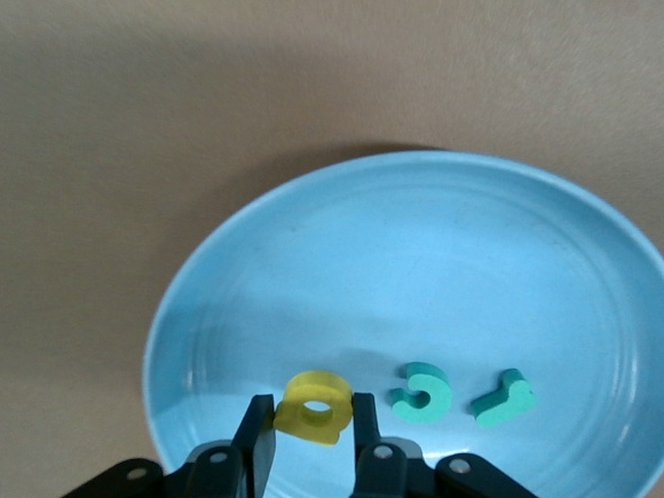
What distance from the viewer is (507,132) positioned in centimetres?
14.7

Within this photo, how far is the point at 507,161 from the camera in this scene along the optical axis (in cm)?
12.5

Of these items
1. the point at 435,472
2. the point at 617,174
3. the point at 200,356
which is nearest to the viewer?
the point at 435,472

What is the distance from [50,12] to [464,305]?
169 millimetres

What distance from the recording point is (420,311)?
168mm

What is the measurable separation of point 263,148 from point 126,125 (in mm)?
47

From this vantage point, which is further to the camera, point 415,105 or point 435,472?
point 415,105

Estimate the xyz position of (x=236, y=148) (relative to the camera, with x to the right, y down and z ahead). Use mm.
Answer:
(-33, -34, 153)

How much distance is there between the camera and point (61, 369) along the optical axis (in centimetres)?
19.0

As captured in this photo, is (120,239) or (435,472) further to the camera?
(120,239)

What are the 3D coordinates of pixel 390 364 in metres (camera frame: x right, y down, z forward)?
(0.024, 0.047, 0.178)

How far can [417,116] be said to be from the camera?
0.146 m

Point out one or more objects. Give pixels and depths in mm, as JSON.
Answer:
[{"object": "blue plate", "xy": [429, 249], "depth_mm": 159}]

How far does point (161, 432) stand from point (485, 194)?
14.8 cm

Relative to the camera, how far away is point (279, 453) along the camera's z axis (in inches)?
7.78

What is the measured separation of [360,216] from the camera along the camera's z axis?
6.08 inches

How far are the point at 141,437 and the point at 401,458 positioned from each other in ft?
0.461

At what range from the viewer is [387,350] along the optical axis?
0.576 feet
